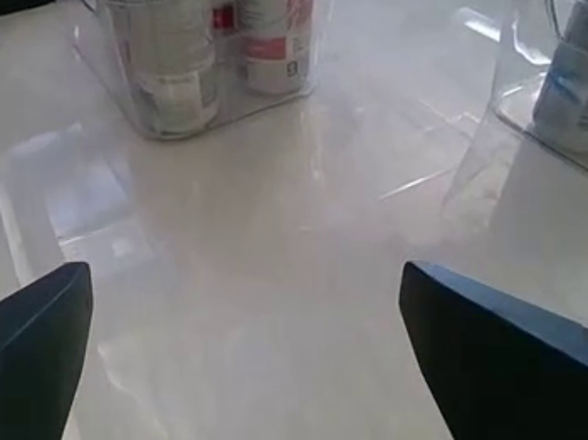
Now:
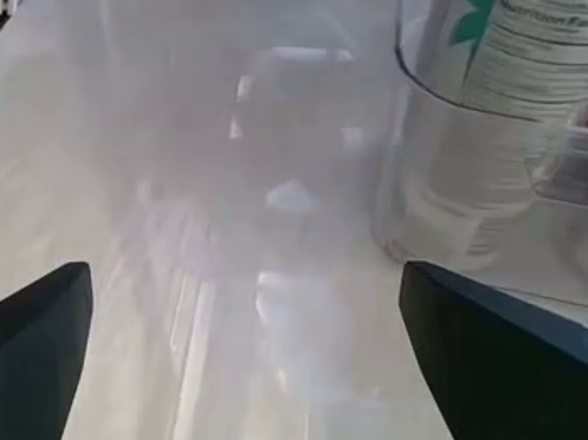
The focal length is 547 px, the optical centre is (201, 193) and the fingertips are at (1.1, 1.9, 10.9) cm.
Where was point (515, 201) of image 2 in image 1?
[207, 55]
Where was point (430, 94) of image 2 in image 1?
[130, 3]
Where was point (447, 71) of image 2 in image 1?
out of view
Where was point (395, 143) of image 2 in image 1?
[121, 64]
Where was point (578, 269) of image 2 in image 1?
[254, 90]
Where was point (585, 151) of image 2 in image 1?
[218, 1]
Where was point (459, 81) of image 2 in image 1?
out of view
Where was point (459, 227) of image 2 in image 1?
[190, 90]
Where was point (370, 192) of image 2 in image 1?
[118, 107]
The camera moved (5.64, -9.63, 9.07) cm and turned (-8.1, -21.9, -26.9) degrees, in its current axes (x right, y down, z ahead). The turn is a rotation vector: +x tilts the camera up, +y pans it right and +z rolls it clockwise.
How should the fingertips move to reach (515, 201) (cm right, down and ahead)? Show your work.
In image 1: (207, 55)
Lens distortion: small
With the camera's turn undone = (207, 55) rotated by (8.1, 21.9, 26.9) degrees = (521, 26)
Shift in y = 26 - 201 = -175 px
Pixels from centre = 26 - 193 = -167 px
Depth = (focal length * move down - pixels from centre * move ahead) / shift = (547 * (-9.63) - (-167) * 9.07) / (-175) = (-5267.61 - (-1514.69)) / (-175) = -3752.92 / (-175) = 21.4 cm
Right of the camera = (x - centre x) * depth / focal length = (515 - 201) * 21.4 / 547 = 12.3 cm
Down from the camera = (y - centre y) * depth / focal length = (201 - 193) * 21.4 / 547 = 0.3 cm
From the fingertips = (right, down, depth) - fingertips = (12.3, 0.3, 21.4) - (1.1, 1.9, 10.9) = (11.2, -1.6, 10.5) cm
Would the fingertips close on that exact spot? no
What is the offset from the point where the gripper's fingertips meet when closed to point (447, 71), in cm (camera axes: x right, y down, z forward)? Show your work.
In image 1: out of view, so can't triangulate
Depth by eye ≈ 19.4 cm
Right of the camera = (x - centre x) * depth / focal length = (447 - 201) * 19.4 / 547 = 8.7 cm
Down from the camera = (y - centre y) * depth / focal length = (71 - 193) * 19.4 / 547 = -4.3 cm
From the fingertips = (right, down, depth) - fingertips = (8.7, -4.3, 19.4) - (1.1, 1.9, 10.9) = (7.6, -6.2, 8.5) cm
Would the fingertips close on that exact spot? no
